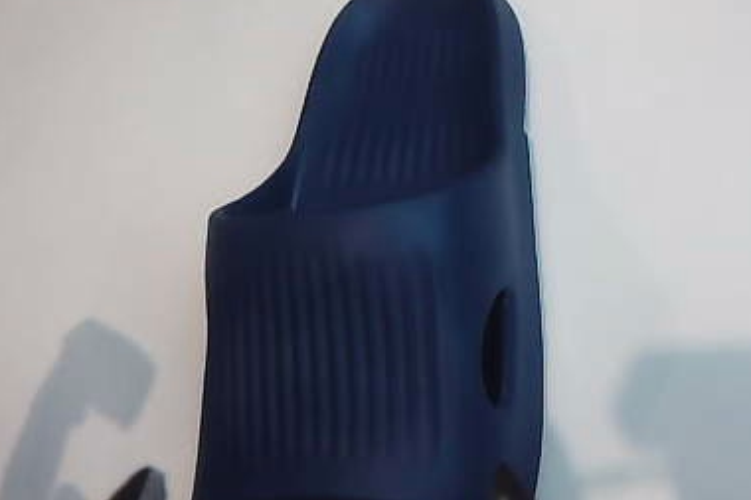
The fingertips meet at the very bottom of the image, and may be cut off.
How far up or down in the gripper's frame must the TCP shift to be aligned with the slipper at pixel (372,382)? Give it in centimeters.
down by 11.8 cm

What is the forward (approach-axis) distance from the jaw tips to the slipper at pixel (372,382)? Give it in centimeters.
around 12.5 cm

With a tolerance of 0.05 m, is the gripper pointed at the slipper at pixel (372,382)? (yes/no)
no

